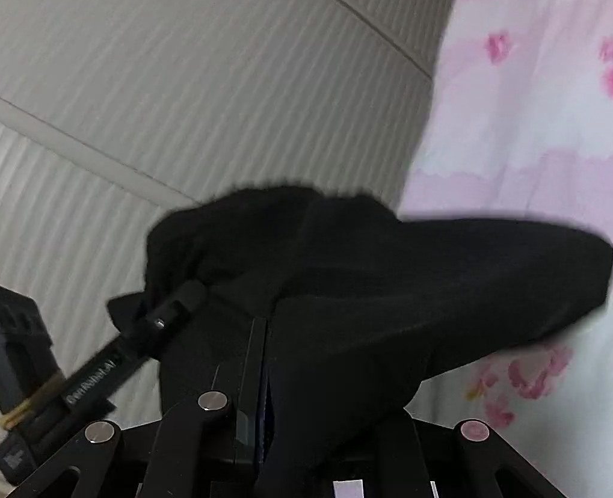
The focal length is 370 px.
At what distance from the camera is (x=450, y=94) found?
1.619 ft

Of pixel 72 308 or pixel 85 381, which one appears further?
pixel 72 308

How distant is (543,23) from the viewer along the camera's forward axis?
36.2 centimetres

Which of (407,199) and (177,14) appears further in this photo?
(177,14)

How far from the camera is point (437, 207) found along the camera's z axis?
17.43 inches

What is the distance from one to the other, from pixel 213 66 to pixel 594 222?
2.978 feet

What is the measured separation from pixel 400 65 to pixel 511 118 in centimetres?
94.7

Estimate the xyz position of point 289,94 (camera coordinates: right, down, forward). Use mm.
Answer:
(-44, -434, 979)

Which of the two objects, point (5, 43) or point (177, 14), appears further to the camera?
point (177, 14)

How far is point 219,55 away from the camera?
0.87 m

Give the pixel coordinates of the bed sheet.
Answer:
(609, 86)

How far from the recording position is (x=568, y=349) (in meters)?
0.25

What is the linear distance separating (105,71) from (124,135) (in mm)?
176

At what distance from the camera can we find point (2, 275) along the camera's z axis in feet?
2.01

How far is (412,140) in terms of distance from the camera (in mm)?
1219

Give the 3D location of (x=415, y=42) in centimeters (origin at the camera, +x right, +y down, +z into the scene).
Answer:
(43.5, -78.9, 123.2)

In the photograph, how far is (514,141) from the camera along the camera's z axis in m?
0.38

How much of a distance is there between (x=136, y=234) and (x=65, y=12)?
61.9 cm

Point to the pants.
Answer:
[398, 272]
